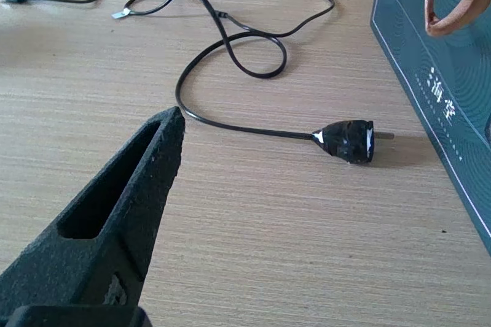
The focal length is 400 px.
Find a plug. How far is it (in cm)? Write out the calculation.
Pixel: (345, 137)
Edge pixels: (353, 120), (353, 162)
Size in the image = 162 - 120 = 42 px
True size ≈ 3.1 cm
Distance from the camera = focal length * true size / size in the image = 400 * 3.1 / 42 = 29.5 cm
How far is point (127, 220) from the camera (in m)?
0.078
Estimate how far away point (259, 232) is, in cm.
25.4
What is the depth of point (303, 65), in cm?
36.8
